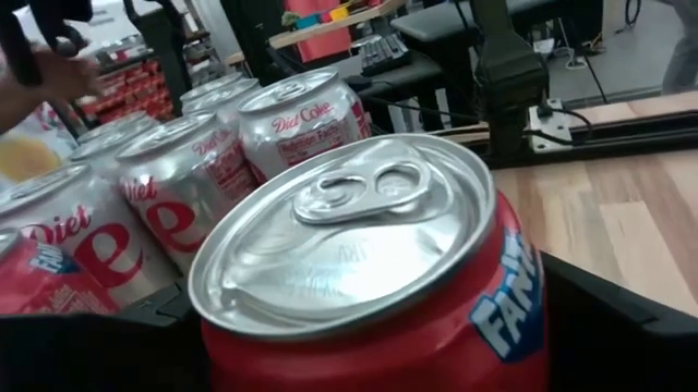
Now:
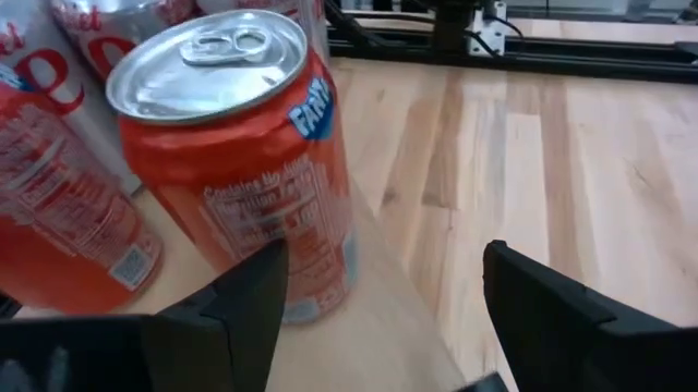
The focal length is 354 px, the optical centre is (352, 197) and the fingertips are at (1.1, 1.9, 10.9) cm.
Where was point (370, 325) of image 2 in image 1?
out of view
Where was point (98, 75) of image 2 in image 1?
[157, 239]
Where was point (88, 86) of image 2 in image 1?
[148, 251]
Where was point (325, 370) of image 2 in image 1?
out of view
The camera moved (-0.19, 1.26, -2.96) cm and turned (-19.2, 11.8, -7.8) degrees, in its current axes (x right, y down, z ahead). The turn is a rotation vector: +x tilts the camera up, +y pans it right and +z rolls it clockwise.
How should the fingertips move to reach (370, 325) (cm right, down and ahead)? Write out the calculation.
In image 1: out of view, so can't triangulate
Depth: about 16.6 cm
Right of the camera = (x - centre x) * depth / focal length = (370 - 352) * 16.6 / 354 = 0.8 cm
Down from the camera = (y - centre y) * depth / focal length = (325 - 197) * 16.6 / 354 = 6.0 cm
From the fingertips = (right, down, depth) - fingertips = (0.8, 6.0, 16.6) - (1.1, 1.9, 10.9) = (-0.3, 4.1, 5.7) cm
If I closed now, would that point be between the fingertips? no
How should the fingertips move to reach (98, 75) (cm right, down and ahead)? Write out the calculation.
In image 1: (157, 239)
Lens distortion: small
With the camera's turn undone = (157, 239) rotated by (19.2, -11.8, 7.8) degrees = (43, 78)
Shift in x = 43 - 98 = -55 px
Pixels from centre = 43 - 352 = -309 px
Depth = (focal length * move right - pixels from centre * move ahead) / shift = (354 * (-0.19) - (-309) * (-2.96)) / (-55) = (-67.26 - 914.64) / (-55) = -981.9 / (-55) = 17.9 cm
Right of the camera: about -13.0 cm
Down from the camera: about -6.3 cm
From the fingertips = (right, down, depth) - fingertips = (-13.0, -6.3, 17.9) - (1.1, 1.9, 10.9) = (-14.1, -8.2, 7.0) cm
If I closed now, would that point be between the fingertips? no
